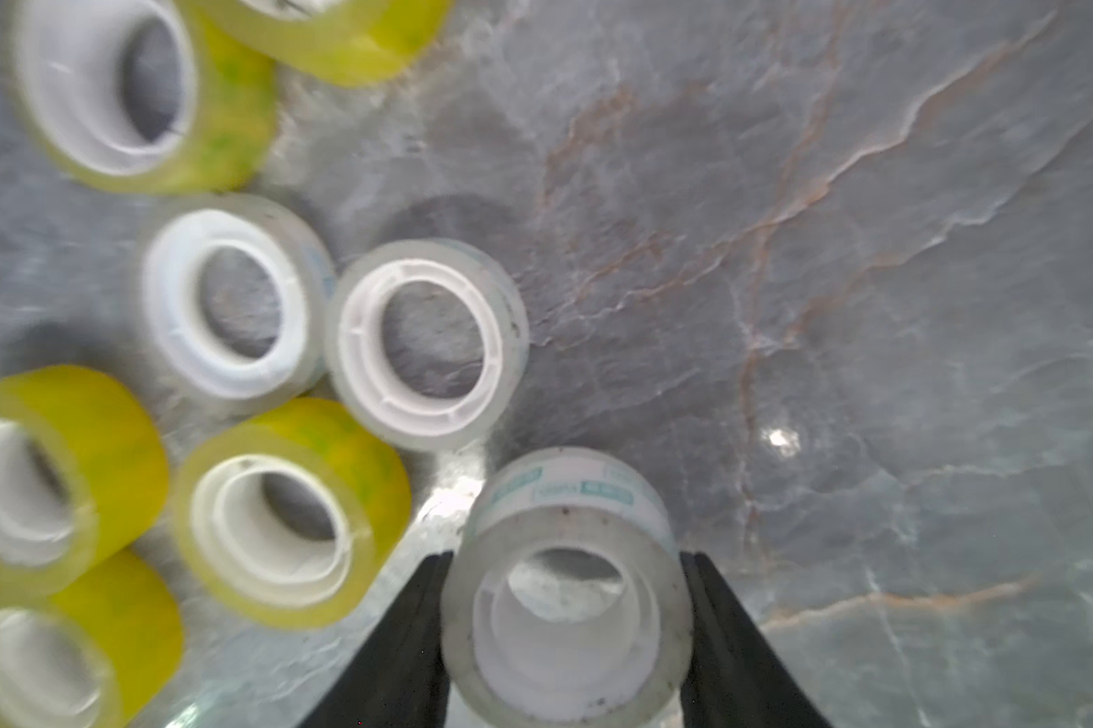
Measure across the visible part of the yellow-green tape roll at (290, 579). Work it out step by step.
Actual size ≈ 4.6 cm
Opposite edges: (207, 441), (372, 580)
Size in the image = √((372 - 207)² + (580 - 441)²) = 216 px
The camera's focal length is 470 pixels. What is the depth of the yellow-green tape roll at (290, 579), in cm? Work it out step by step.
Distance = focal length · actual size / size in the image = 470 · 4.6 / 216 = 10.0 cm
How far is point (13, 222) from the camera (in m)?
0.116
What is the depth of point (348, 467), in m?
0.103
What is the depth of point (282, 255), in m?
0.101
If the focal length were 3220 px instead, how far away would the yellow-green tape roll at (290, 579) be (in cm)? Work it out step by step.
Distance = focal length · actual size / size in the image = 3220 · 4.6 / 216 = 68.6 cm
